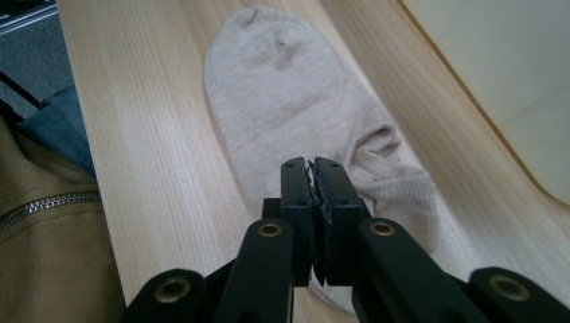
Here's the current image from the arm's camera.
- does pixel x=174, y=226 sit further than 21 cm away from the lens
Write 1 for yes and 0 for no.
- 0
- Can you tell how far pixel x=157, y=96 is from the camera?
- 18.3 cm
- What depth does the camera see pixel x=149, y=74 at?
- 18.8 cm
